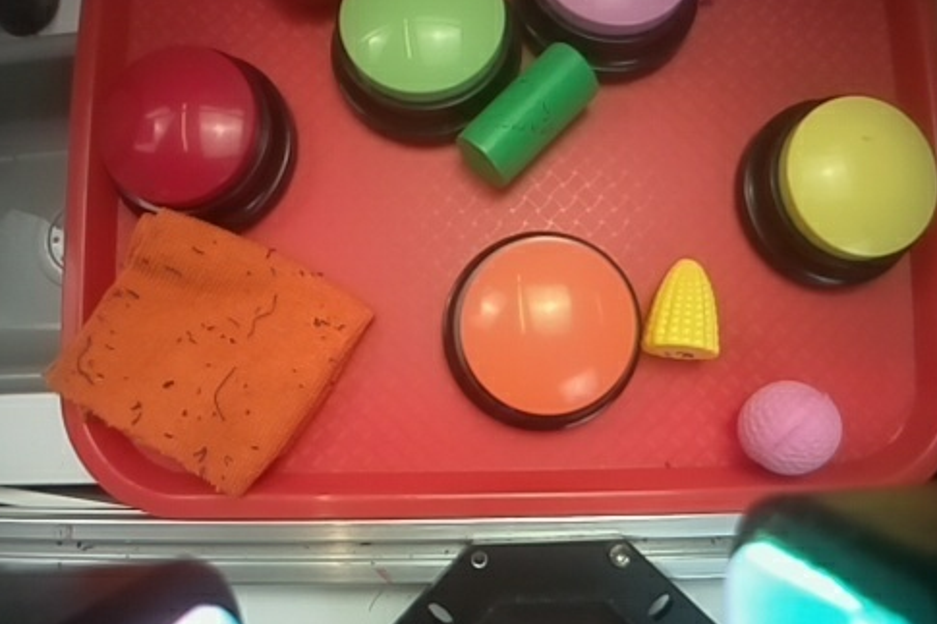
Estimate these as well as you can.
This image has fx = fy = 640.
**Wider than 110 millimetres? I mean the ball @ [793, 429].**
no

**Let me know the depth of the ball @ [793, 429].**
about 260 millimetres

